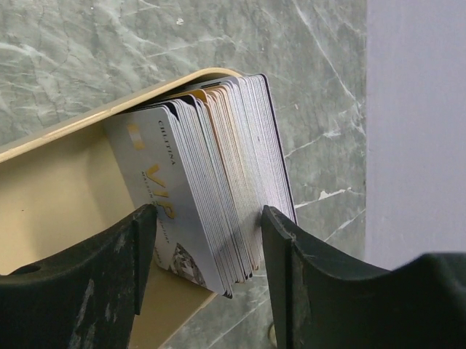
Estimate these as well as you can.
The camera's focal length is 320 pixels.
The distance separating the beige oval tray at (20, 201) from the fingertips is 8.1 centimetres.
